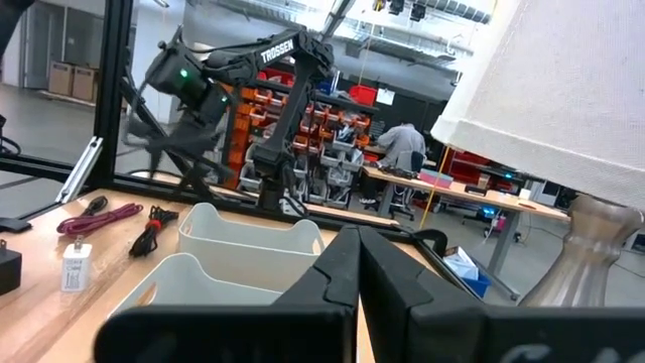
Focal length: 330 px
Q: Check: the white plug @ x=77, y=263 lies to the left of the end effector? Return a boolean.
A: true
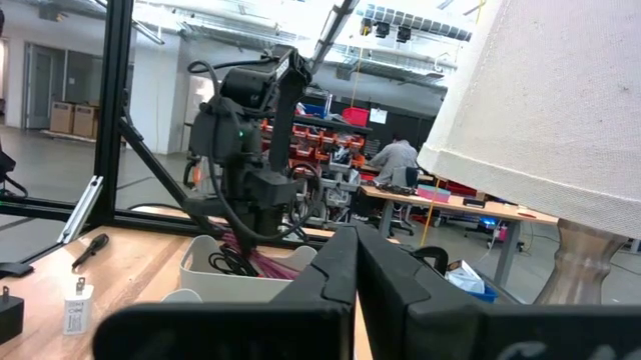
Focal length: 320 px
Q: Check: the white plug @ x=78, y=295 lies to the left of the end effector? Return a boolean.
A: true
